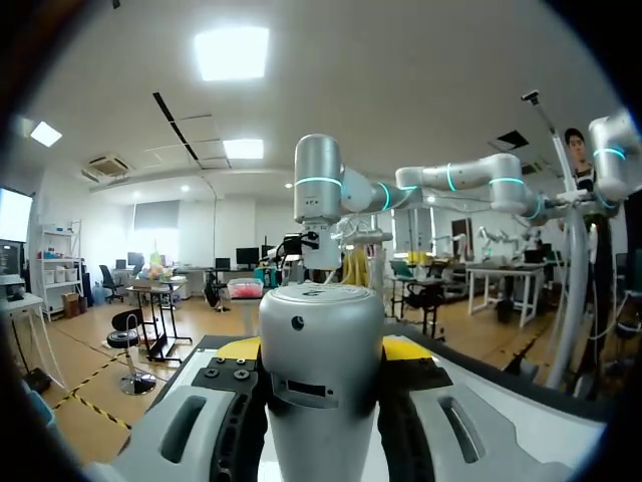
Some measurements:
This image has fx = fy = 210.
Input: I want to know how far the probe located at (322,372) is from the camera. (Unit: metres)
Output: The probe located at (322,372) sits about 0.065 m away.
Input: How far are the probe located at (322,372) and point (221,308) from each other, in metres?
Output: roughly 4.104 m
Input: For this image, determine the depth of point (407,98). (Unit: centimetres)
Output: I'd say 176.2 cm.
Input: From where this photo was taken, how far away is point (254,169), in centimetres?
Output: That's 355.9 cm.
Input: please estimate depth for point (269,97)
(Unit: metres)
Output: About 1.771 m from the camera.
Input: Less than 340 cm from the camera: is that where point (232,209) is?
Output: no
